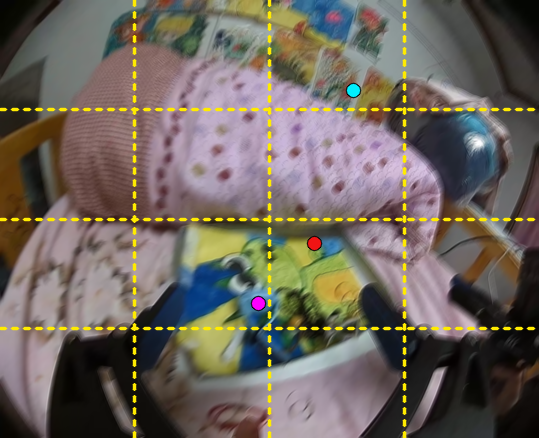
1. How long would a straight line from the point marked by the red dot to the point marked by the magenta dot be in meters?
Approximately 0.218 m.
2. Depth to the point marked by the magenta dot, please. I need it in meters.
I'd say 0.256 m.
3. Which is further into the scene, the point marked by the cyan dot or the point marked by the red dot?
The point marked by the cyan dot sits farther back.
